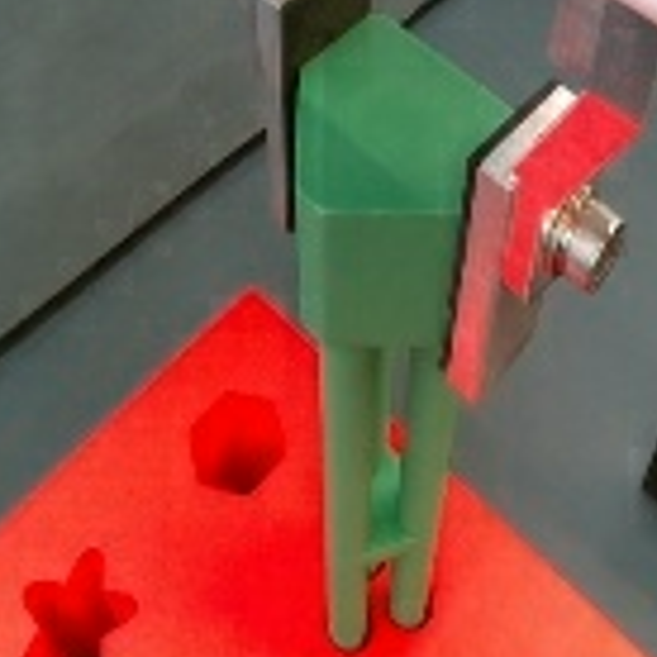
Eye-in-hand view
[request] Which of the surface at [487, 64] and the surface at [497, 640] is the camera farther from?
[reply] the surface at [487, 64]
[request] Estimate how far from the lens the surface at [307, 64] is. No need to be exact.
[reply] 14 centimetres
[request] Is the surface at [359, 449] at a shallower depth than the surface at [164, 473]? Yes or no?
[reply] yes
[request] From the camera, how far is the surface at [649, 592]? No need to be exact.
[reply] 28 centimetres
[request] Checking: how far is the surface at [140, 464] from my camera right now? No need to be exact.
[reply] 26 centimetres
